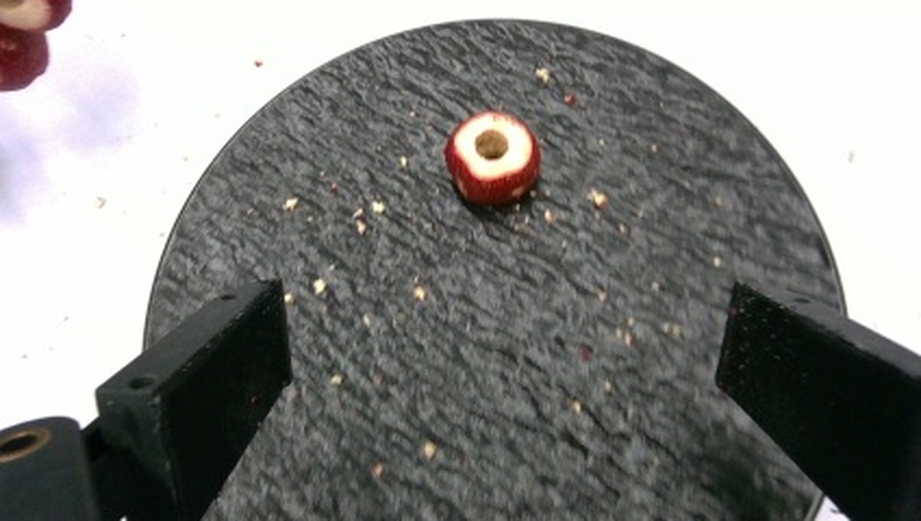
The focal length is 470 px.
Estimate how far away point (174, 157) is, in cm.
20.5
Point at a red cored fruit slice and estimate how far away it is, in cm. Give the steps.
Location: (489, 148)
Opposite edges: (473, 118), (514, 200)
Size in pixels = √((514 - 473)² + (200 - 118)²) = 92 px
Actual size ≈ 3.0 cm
Depth = focal length · actual size / size in pixels = 470 · 3.0 / 92 = 15.3 cm
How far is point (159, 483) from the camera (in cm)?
5.8
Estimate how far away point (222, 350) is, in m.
0.07
